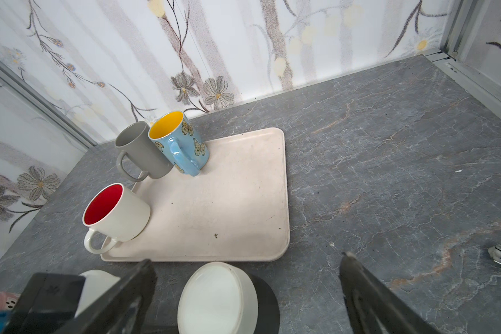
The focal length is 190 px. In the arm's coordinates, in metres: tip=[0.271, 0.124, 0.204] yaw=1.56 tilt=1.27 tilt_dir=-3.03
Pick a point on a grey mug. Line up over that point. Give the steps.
Grey mug: at (133, 143)
Where the gripper would land: (304, 322)
Gap right in the image ~ -0.276 m
Gap up in the image ~ 0.281 m
Image right, in the arm's axes = (cos(yaw), sin(yaw)) = (cos(1.56), sin(1.56)) = (0.011, 1.000)
Image up, in the arm's axes = (-sin(yaw), cos(yaw)) = (-1.000, 0.011)
Move = gap right * image right + gap up * image up = -0.276 * (0.011, 1.000) + 0.281 * (-1.000, 0.011) = (-0.284, -0.273) m
New position = tip + move = (0.271, 0.124) + (-0.284, -0.273) = (-0.013, -0.149) m
Distance to move = sqrt((-0.284)**2 + (-0.273)**2) = 0.394 m
Lined up to begin with (within 0.02 m)? 0.394 >= 0.02, so no
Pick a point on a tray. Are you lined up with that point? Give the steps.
Tray: at (219, 216)
Where the gripper would land: (304, 322)
Gap right in the image ~ -0.120 m
Gap up in the image ~ 0.148 m
Image right, in the arm's axes = (cos(yaw), sin(yaw)) = (cos(1.56), sin(1.56)) = (0.011, 1.000)
Image up, in the arm's axes = (-sin(yaw), cos(yaw)) = (-1.000, 0.011)
Move = gap right * image right + gap up * image up = -0.120 * (0.011, 1.000) + 0.148 * (-1.000, 0.011) = (-0.149, -0.118) m
New position = tip + move = (0.271, 0.124) + (-0.149, -0.118) = (0.122, 0.006) m
Distance to move = sqrt((-0.149)**2 + (-0.118)**2) = 0.190 m
Lined up (within 0.02 m)? 0.190 >= 0.02, so no
